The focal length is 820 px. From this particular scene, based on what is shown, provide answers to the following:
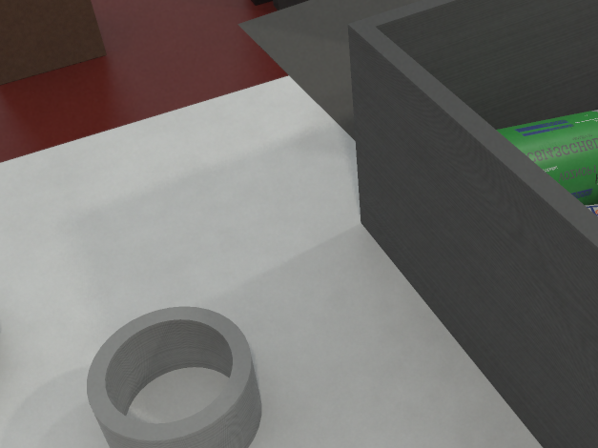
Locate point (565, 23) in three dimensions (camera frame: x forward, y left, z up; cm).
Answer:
(57.7, -18.8, 14.2)

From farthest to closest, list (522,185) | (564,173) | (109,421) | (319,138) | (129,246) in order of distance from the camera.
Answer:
(319,138) → (129,246) → (564,173) → (109,421) → (522,185)

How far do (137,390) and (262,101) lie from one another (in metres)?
0.335

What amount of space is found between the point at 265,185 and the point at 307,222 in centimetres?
6.0

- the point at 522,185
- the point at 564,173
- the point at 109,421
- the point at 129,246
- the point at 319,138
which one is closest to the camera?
the point at 522,185

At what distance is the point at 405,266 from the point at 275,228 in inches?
4.54

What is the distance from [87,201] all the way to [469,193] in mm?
361

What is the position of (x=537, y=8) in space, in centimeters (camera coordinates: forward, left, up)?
(55.7, -16.3, 14.7)

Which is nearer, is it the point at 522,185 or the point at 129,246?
the point at 522,185

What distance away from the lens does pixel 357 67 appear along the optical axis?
0.526 m

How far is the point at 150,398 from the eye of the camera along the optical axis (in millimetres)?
525

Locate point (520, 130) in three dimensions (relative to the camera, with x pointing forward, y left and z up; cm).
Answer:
(53.0, -14.4, 6.1)

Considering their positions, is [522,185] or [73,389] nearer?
[522,185]

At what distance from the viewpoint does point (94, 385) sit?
1.565 ft

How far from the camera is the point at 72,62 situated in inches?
89.23

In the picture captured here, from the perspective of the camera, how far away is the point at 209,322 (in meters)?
0.504

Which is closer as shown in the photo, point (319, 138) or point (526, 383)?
point (526, 383)

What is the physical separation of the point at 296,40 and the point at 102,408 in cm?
49.3

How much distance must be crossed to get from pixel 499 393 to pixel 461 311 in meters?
0.055

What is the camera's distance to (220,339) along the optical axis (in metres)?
0.503

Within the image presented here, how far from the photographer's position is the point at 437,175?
473 mm

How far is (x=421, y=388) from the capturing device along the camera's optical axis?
20.10 inches

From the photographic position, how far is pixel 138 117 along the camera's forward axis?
2.046 m
